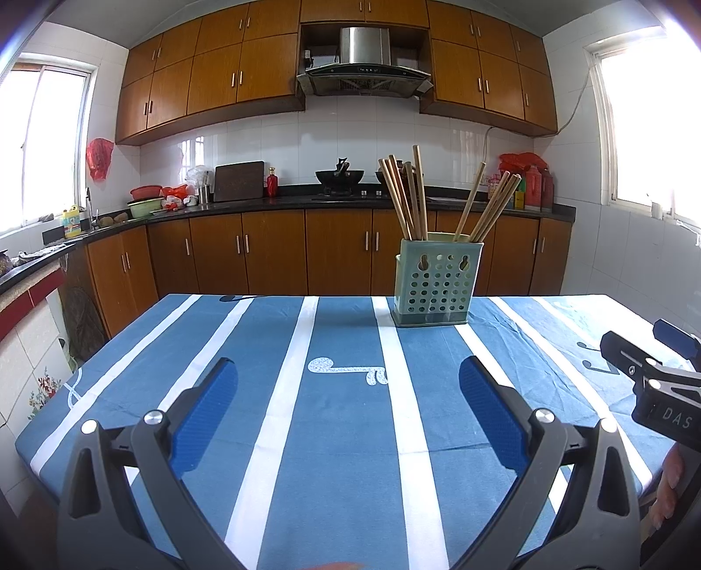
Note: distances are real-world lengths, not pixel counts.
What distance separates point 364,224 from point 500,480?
56.89 inches

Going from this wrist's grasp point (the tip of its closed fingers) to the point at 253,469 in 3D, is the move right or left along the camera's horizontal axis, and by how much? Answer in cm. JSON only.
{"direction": "left", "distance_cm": 8.4}

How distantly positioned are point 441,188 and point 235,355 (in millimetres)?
2057

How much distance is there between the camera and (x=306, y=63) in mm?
1544

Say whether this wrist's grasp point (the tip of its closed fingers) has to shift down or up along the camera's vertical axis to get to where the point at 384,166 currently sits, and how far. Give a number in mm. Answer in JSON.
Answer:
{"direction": "up", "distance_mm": 185}

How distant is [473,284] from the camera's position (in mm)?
416

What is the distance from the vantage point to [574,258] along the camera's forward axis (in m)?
1.499

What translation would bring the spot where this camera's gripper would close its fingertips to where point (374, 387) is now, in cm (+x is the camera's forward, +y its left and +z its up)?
(16.8, -3.0, -8.4)

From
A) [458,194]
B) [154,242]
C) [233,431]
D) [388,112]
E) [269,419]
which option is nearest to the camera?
[233,431]

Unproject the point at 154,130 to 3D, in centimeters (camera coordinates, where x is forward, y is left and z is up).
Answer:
(146.1, 157.5, 124.9)

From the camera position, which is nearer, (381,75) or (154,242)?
(381,75)

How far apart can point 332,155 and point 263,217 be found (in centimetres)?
81.4

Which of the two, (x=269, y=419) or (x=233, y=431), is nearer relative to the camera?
(x=233, y=431)

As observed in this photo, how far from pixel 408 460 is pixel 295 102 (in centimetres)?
201.8

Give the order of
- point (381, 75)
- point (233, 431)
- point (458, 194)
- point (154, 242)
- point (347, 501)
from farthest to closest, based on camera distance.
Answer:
1. point (458, 194)
2. point (154, 242)
3. point (381, 75)
4. point (233, 431)
5. point (347, 501)

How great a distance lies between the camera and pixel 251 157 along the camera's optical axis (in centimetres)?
187.1

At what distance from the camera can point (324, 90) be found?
1.606 meters

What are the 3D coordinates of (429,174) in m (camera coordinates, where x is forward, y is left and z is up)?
(1.938, -0.633, 0.885)

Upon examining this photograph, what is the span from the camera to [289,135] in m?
1.821

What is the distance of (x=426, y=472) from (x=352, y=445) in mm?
74

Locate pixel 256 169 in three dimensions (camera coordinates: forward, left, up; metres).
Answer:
(1.855, 0.723, 0.905)

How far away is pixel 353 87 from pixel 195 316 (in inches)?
73.65

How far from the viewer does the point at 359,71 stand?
1291 millimetres

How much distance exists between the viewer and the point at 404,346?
0.384 meters

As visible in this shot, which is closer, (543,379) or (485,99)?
(543,379)

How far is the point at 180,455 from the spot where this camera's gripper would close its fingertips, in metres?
0.091

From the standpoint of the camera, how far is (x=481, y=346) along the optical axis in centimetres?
37.3
